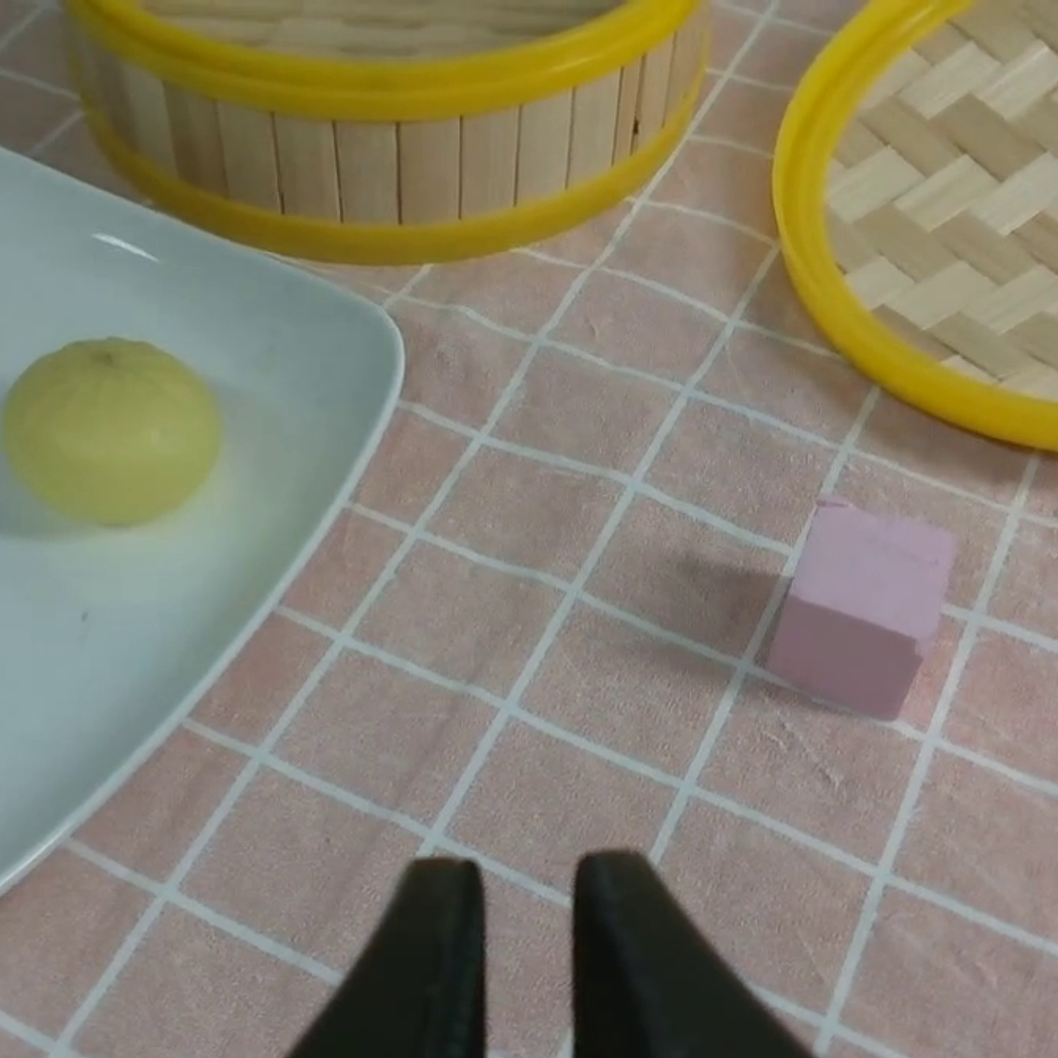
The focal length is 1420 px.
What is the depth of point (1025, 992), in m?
0.313
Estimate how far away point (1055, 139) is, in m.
0.468
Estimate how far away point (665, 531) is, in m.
0.391
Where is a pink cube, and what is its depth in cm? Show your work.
Location: (865, 603)
Endpoints: (832, 701), (893, 519)
Apparent size = sqrt((893 - 832)**2 + (701 - 519)**2) = 192 px
Physical size ~ 4.7 cm
Depth = focal length * physical size / apparent size = 1420 * 4.7 / 192 = 34.8 cm
